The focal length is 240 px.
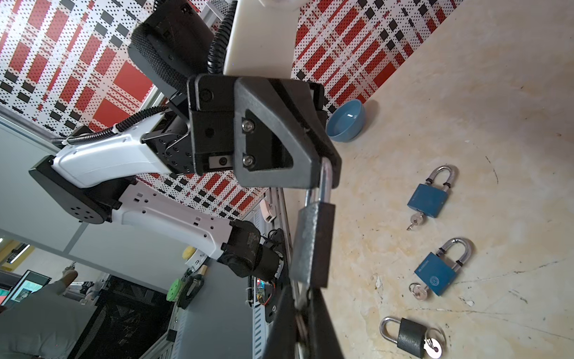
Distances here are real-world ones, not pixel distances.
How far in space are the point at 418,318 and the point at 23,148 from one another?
3.250 feet

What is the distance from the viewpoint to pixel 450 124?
0.396 metres

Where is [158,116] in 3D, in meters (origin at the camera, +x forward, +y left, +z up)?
(0.301, 0.160, 0.075)

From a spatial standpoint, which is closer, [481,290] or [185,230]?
[481,290]

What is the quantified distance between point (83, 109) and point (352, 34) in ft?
2.408

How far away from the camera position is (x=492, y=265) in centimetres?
26.3

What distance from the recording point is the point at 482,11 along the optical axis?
0.470 meters

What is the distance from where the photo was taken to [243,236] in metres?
0.479

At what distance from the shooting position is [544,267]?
231 millimetres

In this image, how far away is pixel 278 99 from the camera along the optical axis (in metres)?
0.134

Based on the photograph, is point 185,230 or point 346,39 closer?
point 185,230

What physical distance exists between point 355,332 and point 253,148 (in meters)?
0.322

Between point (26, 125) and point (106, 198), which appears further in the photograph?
point (26, 125)

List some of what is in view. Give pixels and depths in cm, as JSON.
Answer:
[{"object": "key", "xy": [301, 321], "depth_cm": 7.8}]

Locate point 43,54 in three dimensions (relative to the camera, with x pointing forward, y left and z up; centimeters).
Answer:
(56.8, 56.8, 27.4)

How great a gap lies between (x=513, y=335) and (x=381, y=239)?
7.21 inches

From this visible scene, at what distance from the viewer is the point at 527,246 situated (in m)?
0.248

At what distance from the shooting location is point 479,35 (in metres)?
0.443
